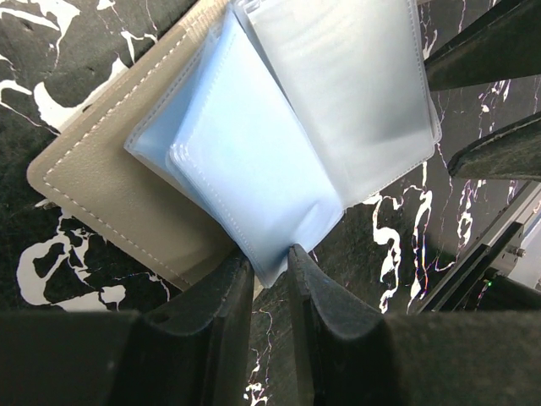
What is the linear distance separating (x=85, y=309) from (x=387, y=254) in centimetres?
18.0

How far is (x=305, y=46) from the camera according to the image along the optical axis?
0.420 feet

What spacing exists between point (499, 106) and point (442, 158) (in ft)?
0.267

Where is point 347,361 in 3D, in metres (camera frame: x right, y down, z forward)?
(0.010, 0.020, 0.046)

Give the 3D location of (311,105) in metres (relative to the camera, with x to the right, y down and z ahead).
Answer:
(0.016, -0.037, 0.138)

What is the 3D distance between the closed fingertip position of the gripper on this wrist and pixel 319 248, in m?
0.047

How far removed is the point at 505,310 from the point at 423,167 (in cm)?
20.7

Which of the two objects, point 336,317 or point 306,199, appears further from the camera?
point 306,199

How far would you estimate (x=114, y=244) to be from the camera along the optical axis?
0.117m

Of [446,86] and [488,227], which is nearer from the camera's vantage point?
[446,86]

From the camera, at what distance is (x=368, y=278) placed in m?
0.230

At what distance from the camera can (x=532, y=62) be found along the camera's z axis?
0.142m

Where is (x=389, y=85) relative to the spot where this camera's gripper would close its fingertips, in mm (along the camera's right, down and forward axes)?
(51, -68, 4)

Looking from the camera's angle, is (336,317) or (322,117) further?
(322,117)

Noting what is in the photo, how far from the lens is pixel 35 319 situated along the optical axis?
1.32 inches

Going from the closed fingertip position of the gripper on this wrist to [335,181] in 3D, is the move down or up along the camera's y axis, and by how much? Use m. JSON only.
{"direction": "up", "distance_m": 0.028}

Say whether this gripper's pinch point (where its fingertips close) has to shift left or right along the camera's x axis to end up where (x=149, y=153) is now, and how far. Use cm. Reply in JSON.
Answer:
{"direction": "left", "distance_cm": 3.3}

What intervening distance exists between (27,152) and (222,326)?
0.069m

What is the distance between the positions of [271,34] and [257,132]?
3.4 cm

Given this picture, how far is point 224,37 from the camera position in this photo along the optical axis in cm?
10.7

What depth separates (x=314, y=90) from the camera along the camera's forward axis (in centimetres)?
13.7

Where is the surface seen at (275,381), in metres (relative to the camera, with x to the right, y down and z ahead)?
(0.003, 0.099, 0.200)

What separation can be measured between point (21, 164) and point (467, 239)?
1.102 ft

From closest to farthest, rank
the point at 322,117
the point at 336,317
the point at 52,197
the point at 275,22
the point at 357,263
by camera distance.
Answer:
the point at 336,317, the point at 52,197, the point at 275,22, the point at 322,117, the point at 357,263

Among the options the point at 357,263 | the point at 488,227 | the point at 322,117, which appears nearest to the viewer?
the point at 322,117

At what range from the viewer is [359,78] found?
0.471 feet

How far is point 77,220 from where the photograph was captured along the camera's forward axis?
108 mm
